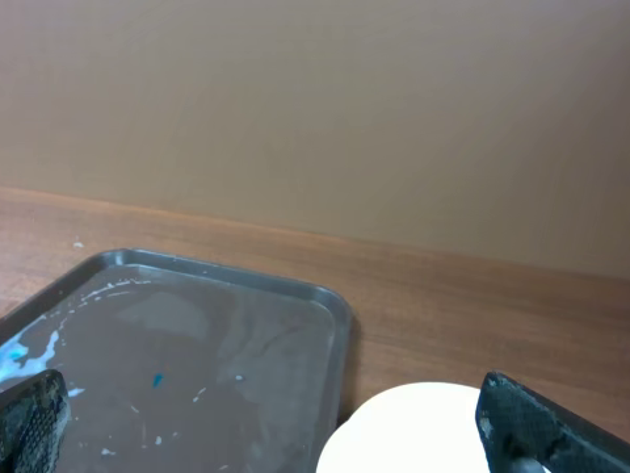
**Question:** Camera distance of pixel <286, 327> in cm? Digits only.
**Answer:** 41.2

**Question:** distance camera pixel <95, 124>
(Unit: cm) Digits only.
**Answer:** 59.4

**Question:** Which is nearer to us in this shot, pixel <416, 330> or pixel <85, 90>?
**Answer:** pixel <416, 330>

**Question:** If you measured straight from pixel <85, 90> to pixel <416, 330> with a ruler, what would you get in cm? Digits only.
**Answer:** 54.0

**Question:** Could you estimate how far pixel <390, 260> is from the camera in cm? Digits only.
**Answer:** 57.4

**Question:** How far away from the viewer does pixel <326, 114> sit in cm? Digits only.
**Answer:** 55.8

